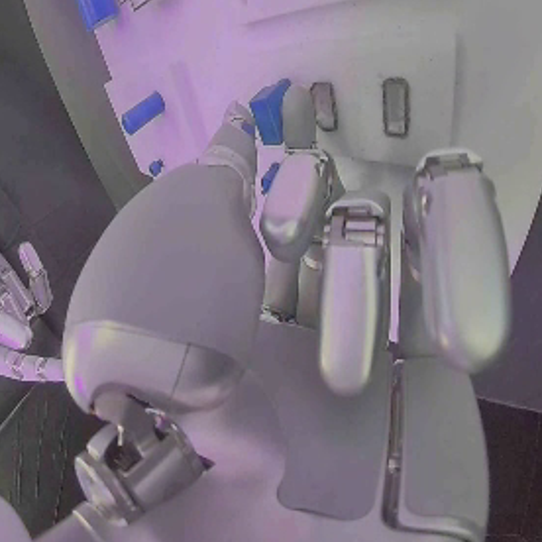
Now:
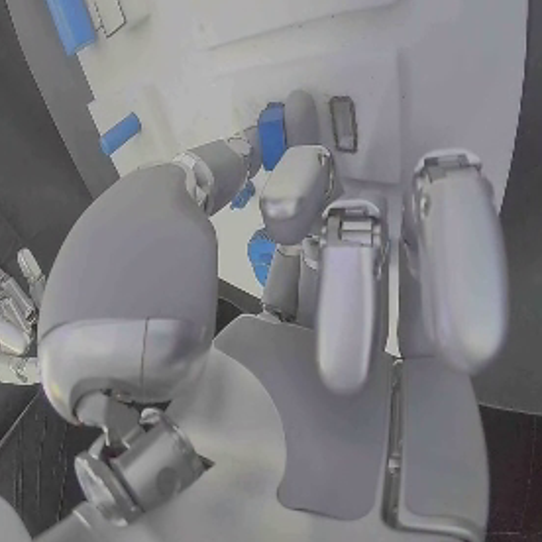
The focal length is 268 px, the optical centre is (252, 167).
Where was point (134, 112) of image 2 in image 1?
[158, 91]
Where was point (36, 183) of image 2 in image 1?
[43, 167]
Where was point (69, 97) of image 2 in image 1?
[83, 77]
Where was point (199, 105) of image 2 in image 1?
[233, 83]
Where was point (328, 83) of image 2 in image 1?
[382, 64]
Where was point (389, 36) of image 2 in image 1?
[446, 20]
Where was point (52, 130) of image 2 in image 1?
[60, 114]
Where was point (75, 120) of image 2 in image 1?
[88, 102]
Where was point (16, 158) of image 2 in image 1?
[24, 140]
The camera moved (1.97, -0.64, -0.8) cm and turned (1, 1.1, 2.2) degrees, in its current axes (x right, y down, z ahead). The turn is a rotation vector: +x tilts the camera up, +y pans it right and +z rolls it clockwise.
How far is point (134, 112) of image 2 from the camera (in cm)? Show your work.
Match in image 1: (158, 91)
Lens distortion: too large to triangulate
Estimated depth: about 23.2 cm
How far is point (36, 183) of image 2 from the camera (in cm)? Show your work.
Match in image 1: (43, 167)
Lens distortion: too large to triangulate
Estimated depth: about 90.5 cm
